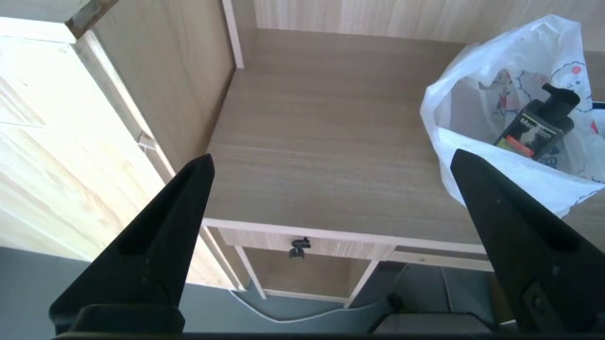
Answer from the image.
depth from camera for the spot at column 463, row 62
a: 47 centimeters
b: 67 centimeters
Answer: a
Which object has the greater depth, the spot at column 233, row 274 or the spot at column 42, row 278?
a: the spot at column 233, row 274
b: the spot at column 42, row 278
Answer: b
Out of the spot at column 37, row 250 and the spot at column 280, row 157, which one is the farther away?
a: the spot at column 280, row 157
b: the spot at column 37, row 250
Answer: b
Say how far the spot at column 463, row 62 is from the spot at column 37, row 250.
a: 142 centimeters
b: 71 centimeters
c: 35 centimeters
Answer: a
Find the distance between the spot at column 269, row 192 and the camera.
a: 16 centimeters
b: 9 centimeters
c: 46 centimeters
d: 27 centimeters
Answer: c
